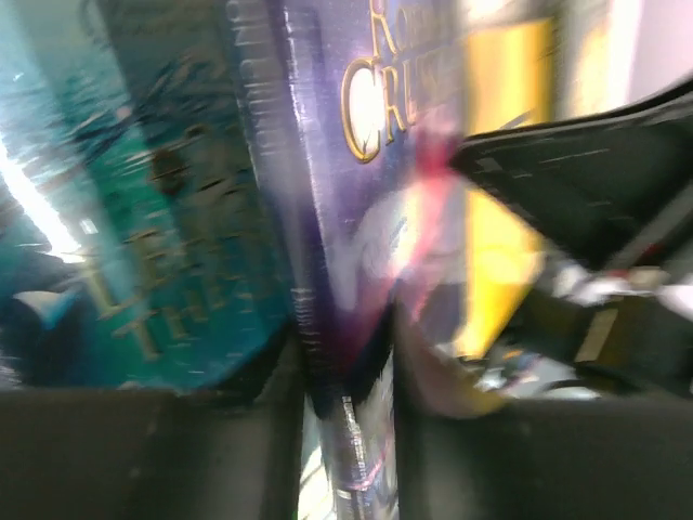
Work out whether the spot at x=203, y=247 or the spot at x=78, y=196 is the more distant one.
=> The spot at x=203, y=247 lies farther out.
Work out whether the spot at x=280, y=161 or the spot at x=210, y=138 is the more distant one.
=> The spot at x=210, y=138 lies farther out.
How far back from the lens is the spot at x=104, y=105?
=> I'd estimate 9.9 cm.
How distant is the spot at x=280, y=161 from the spot at x=286, y=140?
=> roughly 0.5 cm
What's the spatial distance between the spot at x=210, y=138 and the spot at x=9, y=295?
=> They're about 6.5 cm apart.
Find the distance between the spot at x=78, y=196 and the spot at x=203, y=247.
=> Around 3.8 cm.
distance camera the spot at x=286, y=140
=> That's 9.5 cm.
Tell me the distance between the camera and the spot at x=9, y=295.
=> Estimated at 8.9 cm.
